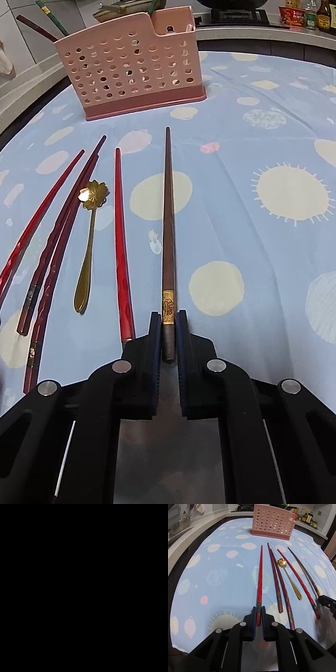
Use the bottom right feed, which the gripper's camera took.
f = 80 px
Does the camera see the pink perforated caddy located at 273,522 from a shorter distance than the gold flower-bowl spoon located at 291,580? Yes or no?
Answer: no
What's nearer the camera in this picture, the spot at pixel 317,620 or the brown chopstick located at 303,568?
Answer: the spot at pixel 317,620
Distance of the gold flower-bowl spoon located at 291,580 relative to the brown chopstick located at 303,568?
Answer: around 82 millimeters
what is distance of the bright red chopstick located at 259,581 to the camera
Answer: around 165 millimeters
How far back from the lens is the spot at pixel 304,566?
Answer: around 206 millimeters
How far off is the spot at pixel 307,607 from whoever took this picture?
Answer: around 139 millimeters
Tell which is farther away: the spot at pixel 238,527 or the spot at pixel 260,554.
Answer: the spot at pixel 238,527
